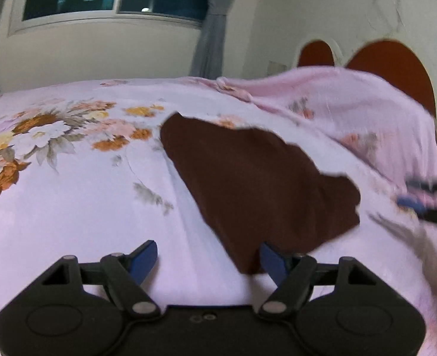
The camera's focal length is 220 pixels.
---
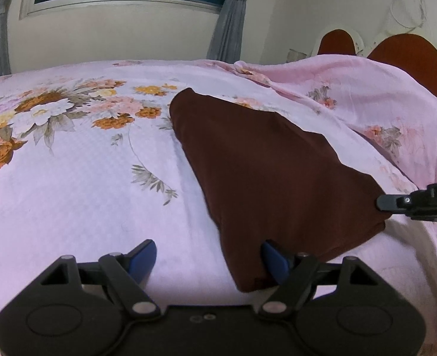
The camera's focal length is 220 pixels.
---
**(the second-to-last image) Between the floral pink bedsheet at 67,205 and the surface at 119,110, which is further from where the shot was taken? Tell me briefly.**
I'd go with the surface at 119,110.

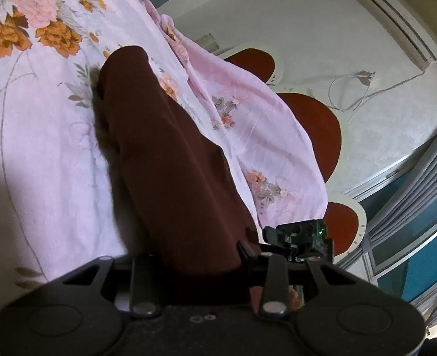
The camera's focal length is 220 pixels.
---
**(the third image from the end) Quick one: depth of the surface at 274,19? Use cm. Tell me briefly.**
I'd say 145.1 centimetres.

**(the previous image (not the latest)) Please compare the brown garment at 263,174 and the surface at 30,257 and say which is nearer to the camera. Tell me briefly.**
The surface at 30,257 is the nearer one.

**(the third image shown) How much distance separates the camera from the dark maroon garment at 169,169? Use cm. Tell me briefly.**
9.9 centimetres from the camera.

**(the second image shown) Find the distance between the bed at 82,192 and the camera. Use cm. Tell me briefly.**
Somewhere near 17.3 centimetres.

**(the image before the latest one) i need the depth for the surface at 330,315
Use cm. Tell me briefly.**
Depth: 5.0 centimetres.

